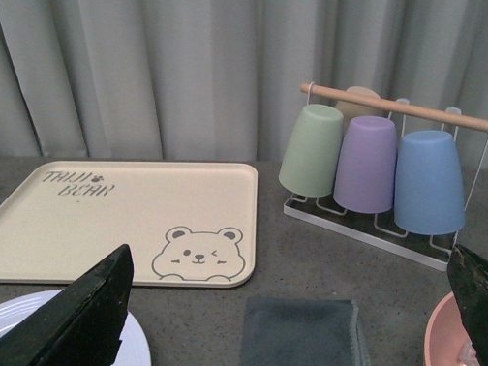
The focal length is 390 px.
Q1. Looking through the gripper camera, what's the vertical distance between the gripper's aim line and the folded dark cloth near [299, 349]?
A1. 10.8 in down

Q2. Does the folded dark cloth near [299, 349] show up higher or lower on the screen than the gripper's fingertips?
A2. lower

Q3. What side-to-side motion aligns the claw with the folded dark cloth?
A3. 1.5 in right

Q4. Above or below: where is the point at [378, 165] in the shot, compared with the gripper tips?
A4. above

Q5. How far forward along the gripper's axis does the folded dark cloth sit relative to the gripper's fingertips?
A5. approx. 6.4 in

